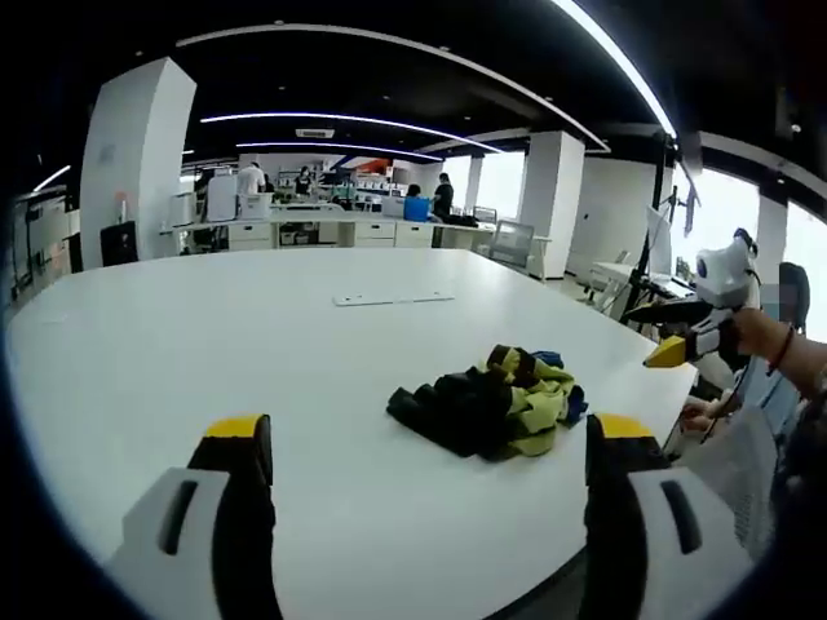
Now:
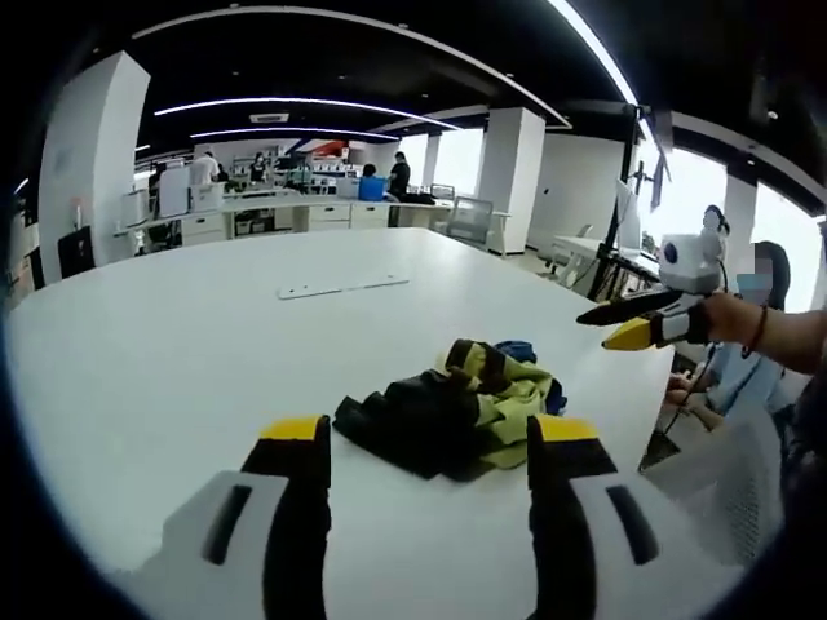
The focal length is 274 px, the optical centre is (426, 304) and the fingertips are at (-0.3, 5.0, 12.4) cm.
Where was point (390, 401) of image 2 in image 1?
[439, 391]
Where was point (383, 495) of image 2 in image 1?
[425, 469]
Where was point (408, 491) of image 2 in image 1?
[447, 468]
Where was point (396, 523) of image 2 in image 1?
[434, 493]
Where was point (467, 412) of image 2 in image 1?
[502, 401]
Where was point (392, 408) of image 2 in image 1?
[440, 397]
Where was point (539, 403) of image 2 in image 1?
[562, 399]
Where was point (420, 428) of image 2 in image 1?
[463, 413]
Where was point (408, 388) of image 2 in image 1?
[456, 380]
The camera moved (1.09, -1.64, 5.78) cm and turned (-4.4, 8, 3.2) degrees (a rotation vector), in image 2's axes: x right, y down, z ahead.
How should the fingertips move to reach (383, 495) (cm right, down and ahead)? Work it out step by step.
Match in image 1: (425, 469)
Lens distortion: too large to triangulate
Depth by eye: about 19.1 cm
Right of the camera: about -3.7 cm
Down from the camera: about 16.4 cm
From the fingertips = (right, down, depth) - fingertips = (-3.7, 16.4, 19.1) - (-0.3, 5.0, 12.4) = (-3.4, 11.4, 6.7) cm
Between the fingers? no
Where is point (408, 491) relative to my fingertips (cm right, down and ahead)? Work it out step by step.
Match in image 1: (447, 468)
Lens distortion: too large to triangulate
Depth by eye: about 19.9 cm
Right of the camera: about -1.5 cm
Down from the camera: about 16.4 cm
From the fingertips = (right, down, depth) - fingertips = (-1.5, 16.4, 19.9) - (-0.3, 5.0, 12.4) = (-1.2, 11.4, 7.5) cm
Between the fingers? no
